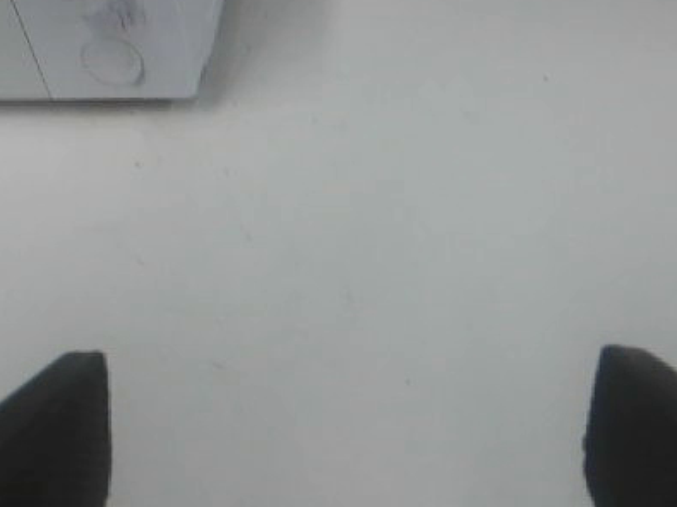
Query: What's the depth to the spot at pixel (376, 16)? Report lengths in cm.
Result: 60.5 cm.
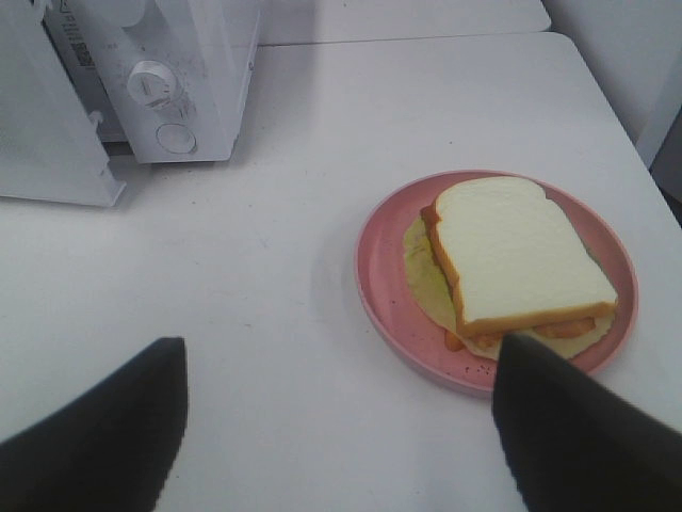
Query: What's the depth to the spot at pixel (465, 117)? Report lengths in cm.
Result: 58.1 cm.
